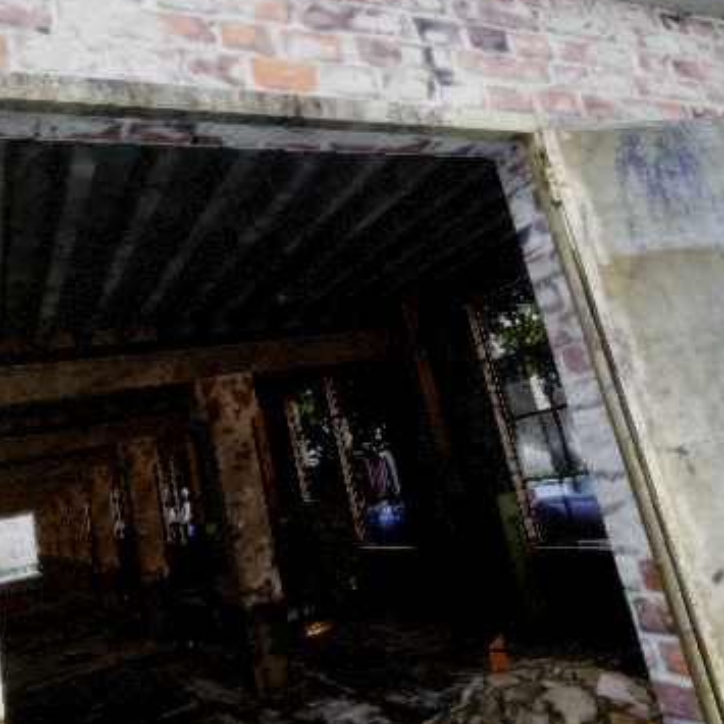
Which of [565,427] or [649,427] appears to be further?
[565,427]

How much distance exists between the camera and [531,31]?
3.73m

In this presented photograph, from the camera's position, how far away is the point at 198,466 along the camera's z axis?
65.4ft

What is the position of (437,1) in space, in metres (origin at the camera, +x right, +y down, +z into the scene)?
(0.38, -1.91, 3.40)

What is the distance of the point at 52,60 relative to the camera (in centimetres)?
226

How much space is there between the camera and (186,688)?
8885 mm

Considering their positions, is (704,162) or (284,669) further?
(284,669)

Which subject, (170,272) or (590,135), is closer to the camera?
(590,135)

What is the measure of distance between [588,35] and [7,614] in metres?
24.5

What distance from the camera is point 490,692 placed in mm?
5132

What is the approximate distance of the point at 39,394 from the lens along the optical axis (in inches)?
296

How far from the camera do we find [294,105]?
275 cm

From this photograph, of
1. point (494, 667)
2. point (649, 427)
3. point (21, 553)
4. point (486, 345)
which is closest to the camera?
point (649, 427)

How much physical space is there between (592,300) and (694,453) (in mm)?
841

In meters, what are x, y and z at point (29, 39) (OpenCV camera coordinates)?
(-1.24, -1.20, 2.23)

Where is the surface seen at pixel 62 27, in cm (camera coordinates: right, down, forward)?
(-115, -128, 231)

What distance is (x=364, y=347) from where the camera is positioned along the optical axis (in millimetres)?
9960

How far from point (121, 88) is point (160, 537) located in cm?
1246

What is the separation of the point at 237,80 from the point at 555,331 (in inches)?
80.3

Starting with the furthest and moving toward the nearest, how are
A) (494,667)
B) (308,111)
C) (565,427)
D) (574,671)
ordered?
(565,427) > (494,667) > (574,671) > (308,111)

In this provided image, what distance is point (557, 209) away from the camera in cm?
342

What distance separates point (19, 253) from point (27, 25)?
3.37m

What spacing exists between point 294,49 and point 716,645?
3188 millimetres
